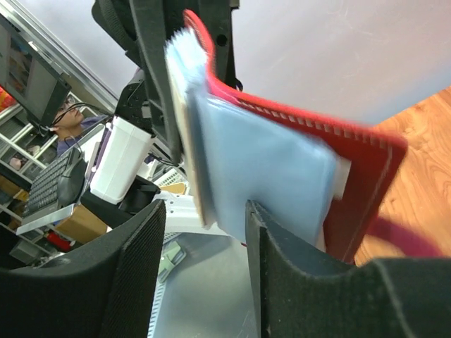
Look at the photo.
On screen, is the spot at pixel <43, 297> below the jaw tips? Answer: Yes.
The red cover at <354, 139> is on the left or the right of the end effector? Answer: Right for the red cover at <354, 139>.
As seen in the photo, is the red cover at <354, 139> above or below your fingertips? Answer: In the photo, the red cover at <354, 139> is above the fingertips.
